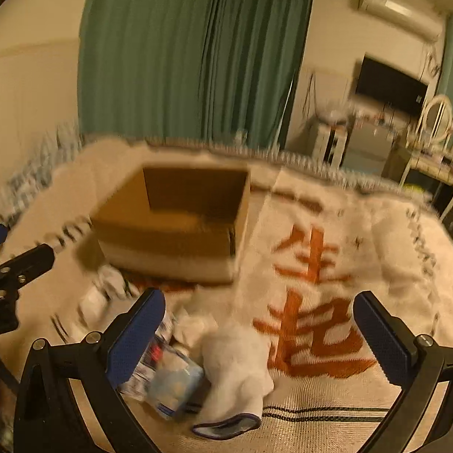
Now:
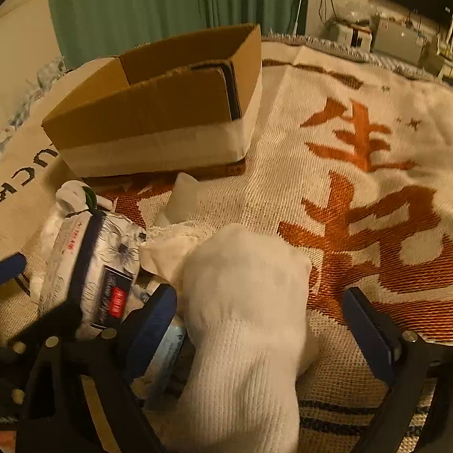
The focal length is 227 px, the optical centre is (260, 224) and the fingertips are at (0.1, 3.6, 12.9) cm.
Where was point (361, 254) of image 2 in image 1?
[302, 338]
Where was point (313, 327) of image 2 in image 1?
[272, 375]
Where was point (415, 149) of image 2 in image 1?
[353, 265]
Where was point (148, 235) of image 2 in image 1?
[179, 319]
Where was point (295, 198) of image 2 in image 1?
[264, 304]
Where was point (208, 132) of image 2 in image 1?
[214, 262]
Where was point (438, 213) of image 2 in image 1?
[349, 315]
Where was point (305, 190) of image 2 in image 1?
[271, 299]
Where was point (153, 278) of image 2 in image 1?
[180, 344]
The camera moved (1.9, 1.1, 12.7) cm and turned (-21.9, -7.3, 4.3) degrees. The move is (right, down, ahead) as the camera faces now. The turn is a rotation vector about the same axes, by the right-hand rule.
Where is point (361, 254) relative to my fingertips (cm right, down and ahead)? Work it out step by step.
Same point in image 1: (302, 338)
Lens distortion: large, but it mostly cancels out here
With the camera's turn undone = (302, 338) rotated by (21.9, 7.3, -4.3) degrees = (332, 241)
Shift in x = 332 - 361 = -29 px
Pixels from centre = 332 - 260 = 72 px
Depth = (focal length · move right - pixels from centre · move ahead) / shift = (227 · 1.9 - 72 · 12.7) / (-29) = (431.3 - 914.4) / (-29) = -483.1 / (-29) = 16.7 cm
Right of the camera ≈ 8.0 cm
Down from the camera ≈ 2.4 cm
Offset = (right, down, depth) - fingertips = (8.0, 2.4, 16.7) - (0.1, 3.6, 12.9) = (7.9, -1.2, 3.8) cm
Would closing now pinch that exact spot? no
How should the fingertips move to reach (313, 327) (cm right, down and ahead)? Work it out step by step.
Same point in image 1: (272, 375)
Lens distortion: too large to triangulate
Depth ≈ 12.9 cm
Right of the camera ≈ 3.4 cm
Down from the camera ≈ 6.4 cm
Offset = (right, down, depth) - fingertips = (3.4, 6.4, 12.9) - (0.1, 3.6, 12.9) = (3.3, 2.8, 0.0) cm
Would closing now pinch that exact spot? no
